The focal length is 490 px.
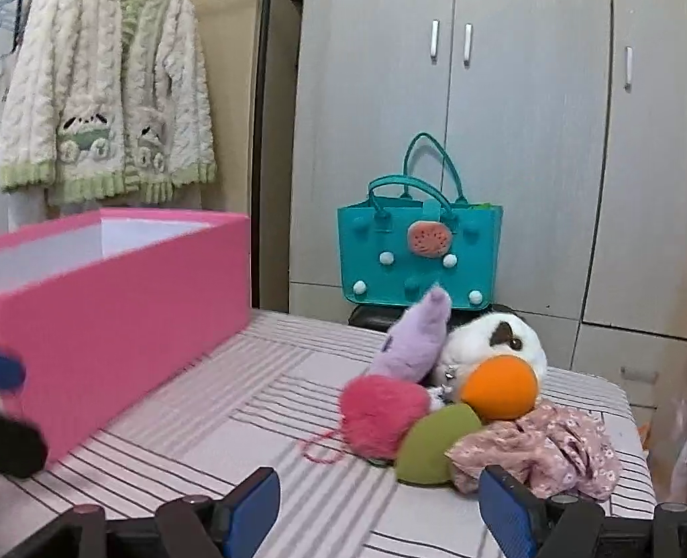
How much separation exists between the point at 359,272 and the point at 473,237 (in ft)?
0.766

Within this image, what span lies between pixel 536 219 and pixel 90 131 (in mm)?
997

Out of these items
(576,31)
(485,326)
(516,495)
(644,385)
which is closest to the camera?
(516,495)

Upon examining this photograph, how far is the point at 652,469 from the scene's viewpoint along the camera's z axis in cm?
95.5

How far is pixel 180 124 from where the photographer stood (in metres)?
1.182

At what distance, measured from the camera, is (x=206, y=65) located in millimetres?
1288

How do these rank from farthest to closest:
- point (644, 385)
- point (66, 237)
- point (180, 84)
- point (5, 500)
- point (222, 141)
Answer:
point (222, 141)
point (180, 84)
point (644, 385)
point (66, 237)
point (5, 500)

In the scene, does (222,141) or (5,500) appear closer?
(5,500)

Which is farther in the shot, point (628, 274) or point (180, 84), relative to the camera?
point (180, 84)

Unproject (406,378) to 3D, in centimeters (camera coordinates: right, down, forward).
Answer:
(4.3, 6.8, 33.8)

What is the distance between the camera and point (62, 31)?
86.6 centimetres

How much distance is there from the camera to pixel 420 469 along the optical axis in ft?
0.838

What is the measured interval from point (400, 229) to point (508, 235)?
0.282 m

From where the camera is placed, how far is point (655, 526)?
0.218 feet

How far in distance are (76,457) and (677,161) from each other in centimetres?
117.0

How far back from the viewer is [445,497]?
251 millimetres

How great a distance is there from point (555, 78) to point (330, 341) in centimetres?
84.4

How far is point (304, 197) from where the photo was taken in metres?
1.181

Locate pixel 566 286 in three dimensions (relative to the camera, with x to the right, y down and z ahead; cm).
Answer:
(49.9, 0.5, 105.1)

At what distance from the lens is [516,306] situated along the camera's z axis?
3.597 feet

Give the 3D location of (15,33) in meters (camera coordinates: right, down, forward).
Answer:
(-1.048, -0.841, 1.213)

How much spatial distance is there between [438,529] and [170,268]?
260mm

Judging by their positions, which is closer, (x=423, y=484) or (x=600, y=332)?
(x=423, y=484)
